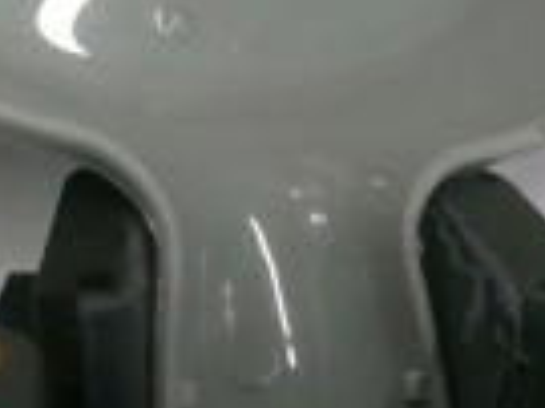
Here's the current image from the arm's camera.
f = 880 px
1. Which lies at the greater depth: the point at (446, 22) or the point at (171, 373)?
the point at (446, 22)
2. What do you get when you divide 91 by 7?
Dividing 91 by 7 gives 13.
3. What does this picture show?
It is a blurry close-up of a glossy grey surface with curved, rimmed edges narrowing between two dark parts, with bright reflections on it.
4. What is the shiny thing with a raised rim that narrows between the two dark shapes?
It is a smooth, glossy piece with a neck, though exactly what it belongs to is unclear.
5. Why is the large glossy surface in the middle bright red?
It isn't red; it's grey.
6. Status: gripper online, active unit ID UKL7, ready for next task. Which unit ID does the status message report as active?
UKL7
